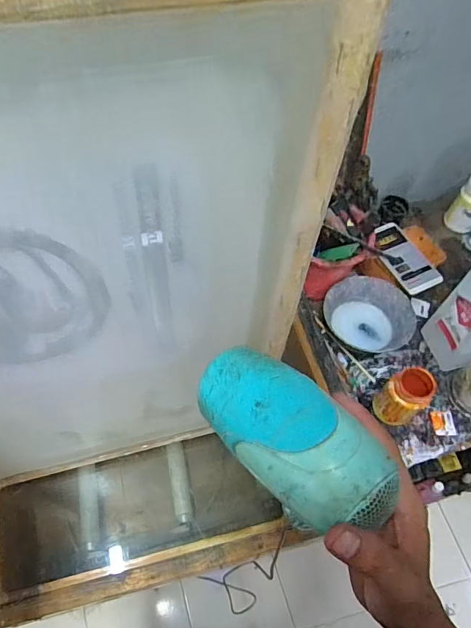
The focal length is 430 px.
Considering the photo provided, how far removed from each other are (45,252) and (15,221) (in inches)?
0.98

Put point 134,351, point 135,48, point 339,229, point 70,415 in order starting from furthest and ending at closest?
point 339,229, point 70,415, point 134,351, point 135,48

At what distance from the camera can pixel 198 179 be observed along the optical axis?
25.2 centimetres

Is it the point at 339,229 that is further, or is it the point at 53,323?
the point at 339,229

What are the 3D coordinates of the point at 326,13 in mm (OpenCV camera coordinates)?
(37, -121, 218)

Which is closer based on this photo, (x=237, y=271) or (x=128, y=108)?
(x=128, y=108)

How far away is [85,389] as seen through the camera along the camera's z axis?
374 millimetres

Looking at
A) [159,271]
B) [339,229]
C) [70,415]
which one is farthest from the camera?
[339,229]

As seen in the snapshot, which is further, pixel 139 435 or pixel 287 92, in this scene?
pixel 139 435

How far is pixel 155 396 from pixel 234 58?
0.935ft

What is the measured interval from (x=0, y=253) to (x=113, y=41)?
0.395 feet

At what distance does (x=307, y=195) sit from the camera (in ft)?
0.94

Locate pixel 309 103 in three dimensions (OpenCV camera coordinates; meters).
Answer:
(0.035, -0.098, 0.244)

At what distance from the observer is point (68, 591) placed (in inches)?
16.13

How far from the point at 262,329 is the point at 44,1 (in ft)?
0.84

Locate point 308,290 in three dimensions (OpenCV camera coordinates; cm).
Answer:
(13.3, -3.1, 84.7)

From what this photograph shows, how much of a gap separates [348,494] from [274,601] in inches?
48.09

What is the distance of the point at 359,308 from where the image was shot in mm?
838

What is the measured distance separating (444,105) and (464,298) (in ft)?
1.60

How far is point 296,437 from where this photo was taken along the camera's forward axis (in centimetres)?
24.4

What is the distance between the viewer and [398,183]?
3.709 ft

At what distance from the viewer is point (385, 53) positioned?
0.87 metres

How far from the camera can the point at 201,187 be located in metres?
0.26
